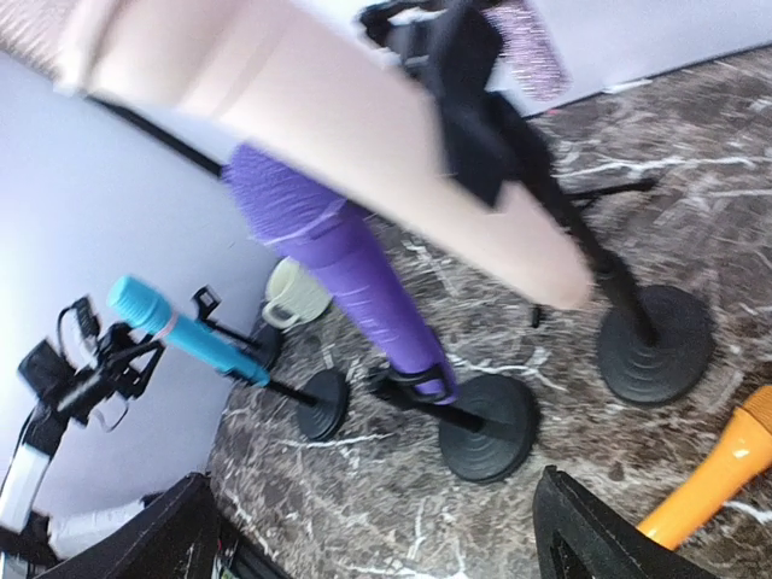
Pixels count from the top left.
Q1. Suppose the orange microphone seen at x=701, y=497 stays put and the smooth blue microphone seen at x=146, y=310 is blown toward it. Would the smooth blue microphone seen at x=146, y=310 drift to the right in the photo?
A1. yes

Q2. To crop this photo so the smooth blue microphone seen at x=146, y=310 stays in but the orange microphone seen at x=701, y=497 is cut off, which side should I trim from, left or right?
A2. right

Q3. If the camera faces along -z, as in OpenGL, which would have the smaller z coordinate, the orange microphone seen at x=701, y=497 or the smooth blue microphone seen at x=146, y=310?
A3. the smooth blue microphone

